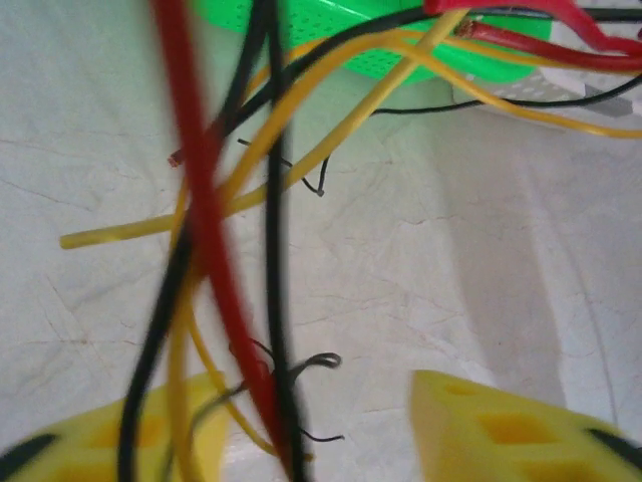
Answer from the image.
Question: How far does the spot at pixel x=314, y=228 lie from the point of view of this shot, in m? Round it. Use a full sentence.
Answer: The camera is separated from the spot at pixel x=314, y=228 by 0.27 m.

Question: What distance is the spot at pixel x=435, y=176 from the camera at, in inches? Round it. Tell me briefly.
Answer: The spot at pixel x=435, y=176 sits 13 in from the camera.

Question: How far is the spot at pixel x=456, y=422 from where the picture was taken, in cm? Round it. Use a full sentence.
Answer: The range from the camera to the spot at pixel x=456, y=422 is 7 cm.

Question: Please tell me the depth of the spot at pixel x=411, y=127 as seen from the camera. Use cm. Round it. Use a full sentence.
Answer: The spot at pixel x=411, y=127 has a depth from the camera of 32 cm.

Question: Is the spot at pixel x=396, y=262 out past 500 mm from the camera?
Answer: no

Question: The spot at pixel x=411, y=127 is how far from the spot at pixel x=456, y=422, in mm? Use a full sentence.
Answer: The 3D distance between the spot at pixel x=456, y=422 and the spot at pixel x=411, y=127 comes to 291 mm.

